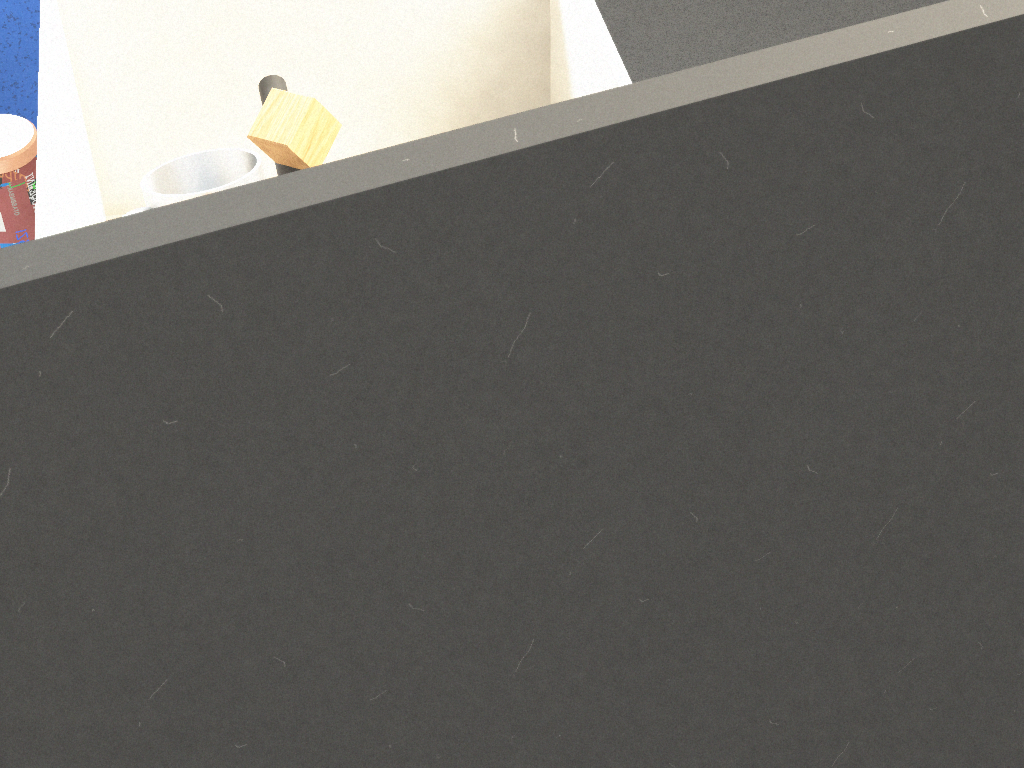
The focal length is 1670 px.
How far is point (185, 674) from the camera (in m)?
0.658
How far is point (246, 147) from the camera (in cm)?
138.2
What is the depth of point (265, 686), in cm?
68.3
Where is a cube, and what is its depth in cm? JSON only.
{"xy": [294, 129], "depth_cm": 117.7}
